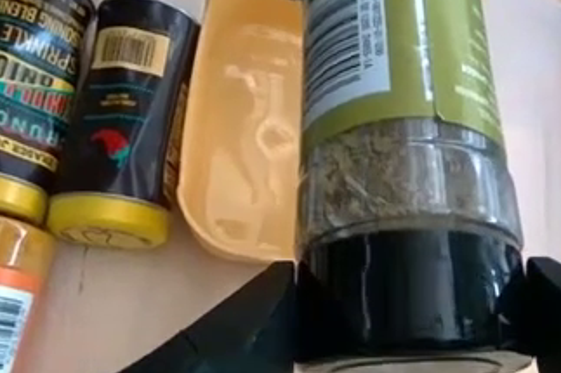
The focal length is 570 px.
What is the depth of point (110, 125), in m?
0.234
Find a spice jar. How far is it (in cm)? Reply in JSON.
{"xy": [407, 210], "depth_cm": 9.4}
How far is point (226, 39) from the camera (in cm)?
30.9
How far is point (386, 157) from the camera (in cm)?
10.0
